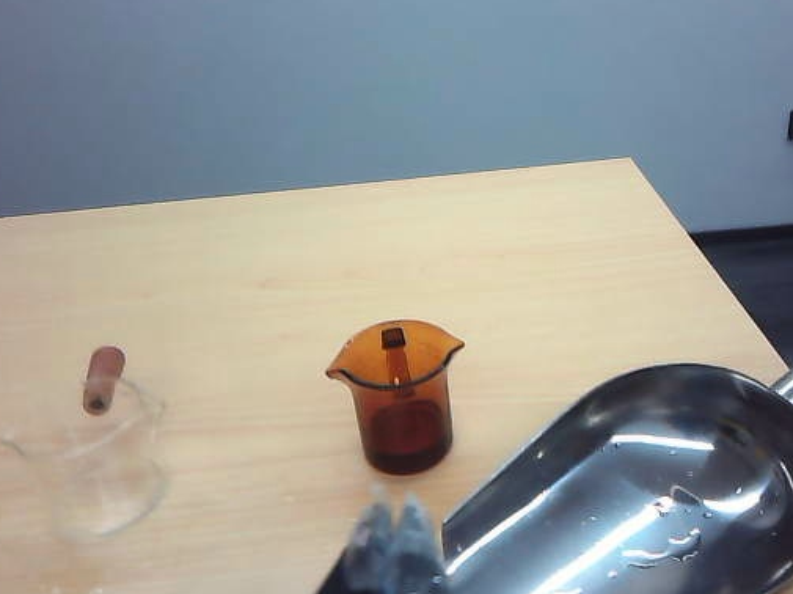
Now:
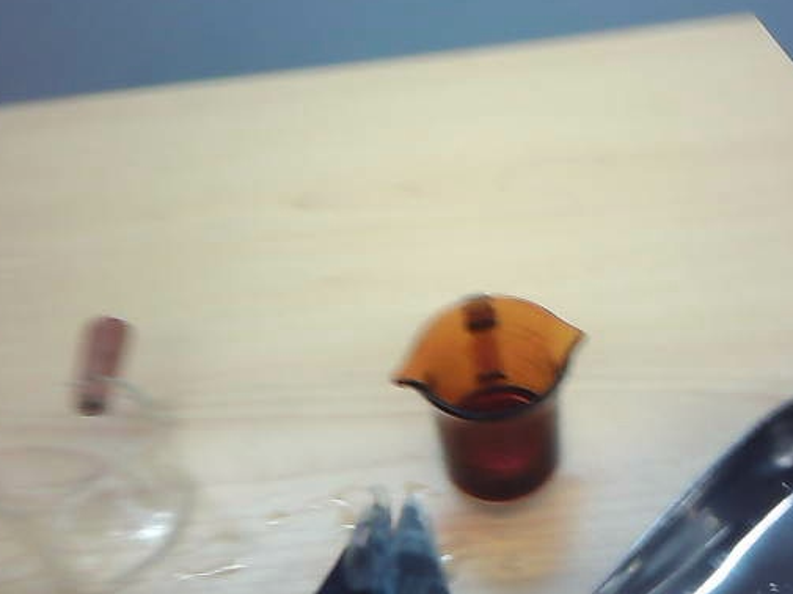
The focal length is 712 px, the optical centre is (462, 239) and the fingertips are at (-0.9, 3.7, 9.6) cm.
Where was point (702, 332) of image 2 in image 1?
[566, 367]
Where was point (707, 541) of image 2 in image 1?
[543, 480]
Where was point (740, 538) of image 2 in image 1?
[564, 476]
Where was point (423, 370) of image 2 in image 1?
[349, 366]
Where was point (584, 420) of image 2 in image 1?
[473, 423]
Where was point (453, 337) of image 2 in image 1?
[373, 349]
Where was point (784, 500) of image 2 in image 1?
[594, 452]
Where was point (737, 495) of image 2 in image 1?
[564, 449]
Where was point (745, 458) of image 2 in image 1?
[571, 423]
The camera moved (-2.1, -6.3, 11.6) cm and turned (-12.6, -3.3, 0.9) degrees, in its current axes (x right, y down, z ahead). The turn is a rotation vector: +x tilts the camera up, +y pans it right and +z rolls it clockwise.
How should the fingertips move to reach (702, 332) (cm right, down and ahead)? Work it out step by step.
In image 1: (566, 367)
Lens distortion: small
Without the rotation = (566, 367) rotated by (12.6, 3.3, -0.9) degrees = (607, 208)
Parallax in y = 208 - 332 = -124 px
Pixels from centre = 208 - 239 = -31 px
Depth = (focal length · move down - pixels from centre · move ahead) / parallax = (712 · (-6.3) - (-31) · 11.6) / (-124) = (-4485.6 - (-359.6)) / (-124) = -4126 / (-124) = 33.3 cm
Right of the camera = (x - centre x) · depth / focal length = (702 - 462) · 33.3 / 712 = 11.2 cm
Down from the camera = (y - centre y) · depth / focal length = (332 - 239) · 33.3 / 712 = 4.3 cm
Offset = (right, down, depth) - fingertips = (11.2, 4.3, 33.3) - (-0.9, 3.7, 9.6) = (12.1, 0.6, 23.7) cm
Between the fingers? no
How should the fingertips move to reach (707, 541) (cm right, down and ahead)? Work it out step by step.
In image 1: (543, 480)
Lens distortion: small
Without the rotation = (543, 480) rotated by (12.6, 3.3, -0.9) degrees = (583, 315)
Parallax in y = 315 - 541 = -226 px
Pixels from centre = 315 - 239 = 76 px
Depth = (focal length · move down - pixels from centre · move ahead) / parallax = (712 · (-6.3) - 76 · 11.6) / (-226) = (-4485.6 - 881.6) / (-226) = -5367.2 / (-226) = 23.7 cm
Right of the camera = (x - centre x) · depth / focal length = (707 - 462) · 23.7 / 712 = 8.2 cm
Down from the camera = (y - centre y) · depth / focal length = (541 - 239) · 23.7 / 712 = 10.1 cm
Offset = (right, down, depth) - fingertips = (8.2, 10.1, 23.7) - (-0.9, 3.7, 9.6) = (9.1, 6.4, 14.1) cm
Between the fingers? no
